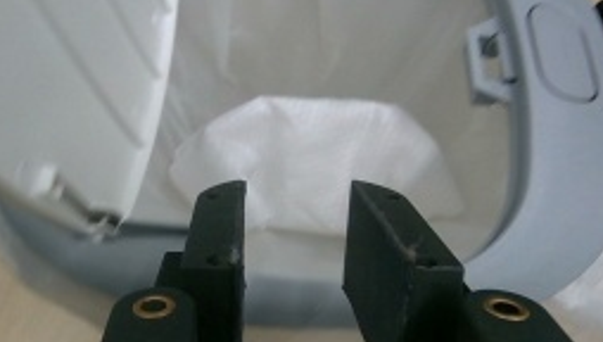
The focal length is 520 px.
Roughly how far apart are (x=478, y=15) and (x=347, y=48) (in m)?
0.08

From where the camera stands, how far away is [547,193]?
0.16 m

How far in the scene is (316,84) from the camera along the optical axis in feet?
0.96

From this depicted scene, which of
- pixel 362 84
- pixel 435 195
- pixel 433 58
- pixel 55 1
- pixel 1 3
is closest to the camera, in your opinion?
pixel 1 3

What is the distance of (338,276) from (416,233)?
58mm

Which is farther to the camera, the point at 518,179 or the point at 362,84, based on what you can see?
the point at 362,84

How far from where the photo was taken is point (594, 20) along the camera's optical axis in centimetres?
19.8

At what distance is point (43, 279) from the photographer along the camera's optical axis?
0.494 feet

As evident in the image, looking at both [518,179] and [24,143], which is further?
[518,179]

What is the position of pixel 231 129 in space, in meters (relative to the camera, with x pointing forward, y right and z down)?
(0.229, -0.032, -0.018)

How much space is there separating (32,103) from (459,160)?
0.510 ft

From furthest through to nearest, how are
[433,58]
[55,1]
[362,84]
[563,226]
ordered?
[362,84] → [433,58] → [563,226] → [55,1]

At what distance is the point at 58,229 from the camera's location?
13.6cm

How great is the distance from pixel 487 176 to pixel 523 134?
2.3cm

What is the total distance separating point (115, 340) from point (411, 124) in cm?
18.4

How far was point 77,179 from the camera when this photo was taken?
133 mm

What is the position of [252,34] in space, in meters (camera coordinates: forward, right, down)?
(0.282, -0.027, -0.074)

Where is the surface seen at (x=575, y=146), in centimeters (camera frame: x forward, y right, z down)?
(16.6, 8.3, -0.7)

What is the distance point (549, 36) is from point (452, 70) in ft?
0.15

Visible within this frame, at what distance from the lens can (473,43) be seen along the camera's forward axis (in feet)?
0.62

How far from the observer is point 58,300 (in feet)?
0.52

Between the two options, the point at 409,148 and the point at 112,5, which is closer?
the point at 112,5

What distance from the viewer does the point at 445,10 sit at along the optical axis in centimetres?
23.3
